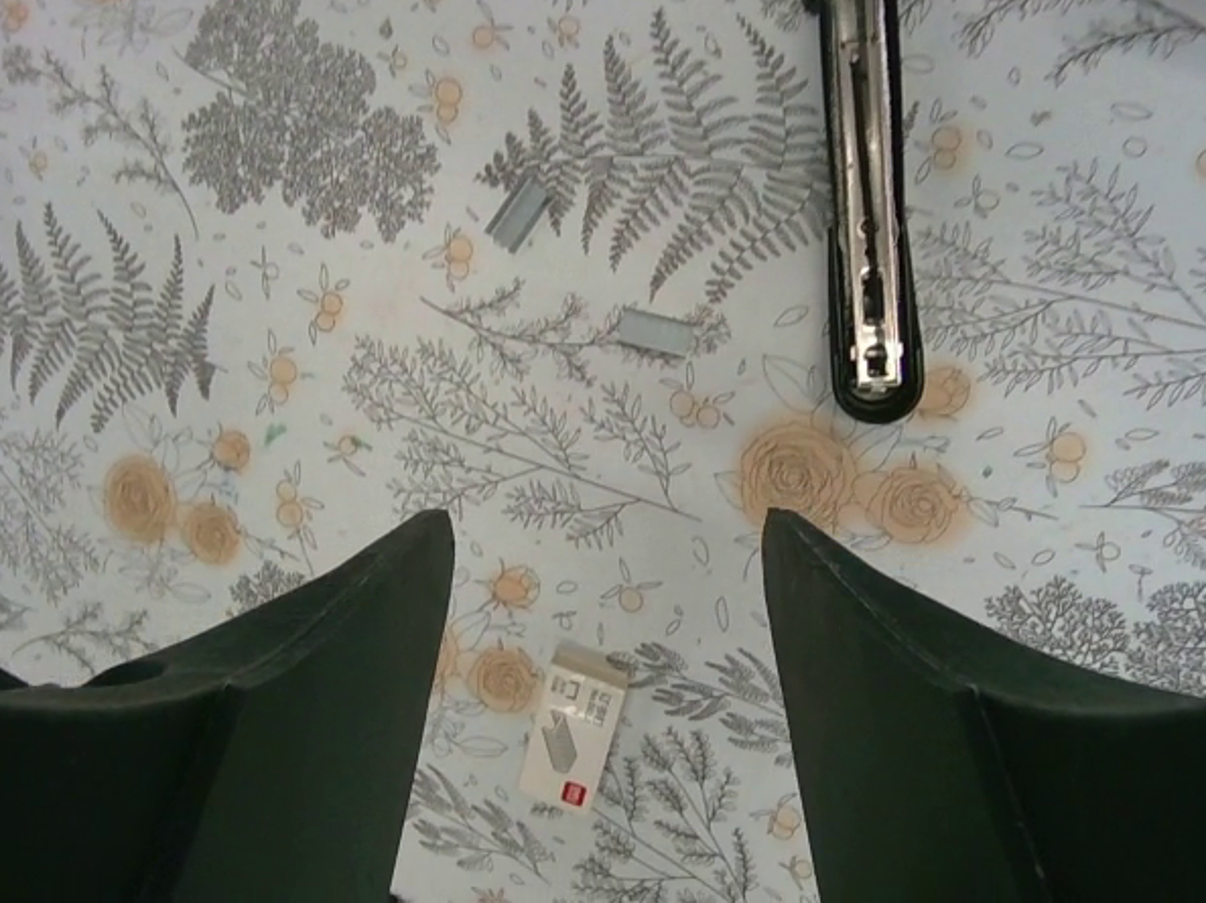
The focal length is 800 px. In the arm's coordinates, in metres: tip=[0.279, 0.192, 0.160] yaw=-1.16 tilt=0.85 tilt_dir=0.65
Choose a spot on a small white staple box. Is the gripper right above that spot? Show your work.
Small white staple box: at (575, 751)
Going straight down, the gripper lands at: (718, 456)
Offset right in the image ≈ -0.050 m
Offset up in the image ≈ -0.111 m
Image right, in the arm's axes = (cos(yaw), sin(yaw)) = (cos(-1.16), sin(-1.16)) = (0.399, -0.917)
Image up, in the arm's axes = (-sin(yaw), cos(yaw)) = (0.917, 0.399)
Move = offset right × image right + offset up × image up = -0.050 × (0.399, -0.917) + (-0.111) × (0.917, 0.399) = (-0.122, 0.002) m
New position = tip + move = (0.279, 0.192) + (-0.122, 0.002) = (0.157, 0.194) m
Length of the move = √((-0.122)² + 0.002²) = 0.122 m
Lined up (within 0.02 m)? 0.122 ≥ 0.02, so no
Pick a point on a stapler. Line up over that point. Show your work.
Stapler: at (857, 173)
Going straight down, the gripper lands at: (718, 456)
Offset right in the image ≈ 0.047 m
Offset up in the image ≈ 0.091 m
Image right, in the arm's axes = (cos(yaw), sin(yaw)) = (cos(-1.16), sin(-1.16)) = (0.399, -0.917)
Image up, in the arm's axes = (-sin(yaw), cos(yaw)) = (0.917, 0.399)
Move = offset right × image right + offset up × image up = 0.047 × (0.399, -0.917) + 0.091 × (0.917, 0.399) = (0.102, -0.007) m
New position = tip + move = (0.279, 0.192) + (0.102, -0.007) = (0.381, 0.185) m
Length of the move = √(0.102² + (-0.007)²) = 0.102 m
Lined up before the move (within 0.02 m)? 0.102 ≥ 0.02, so no
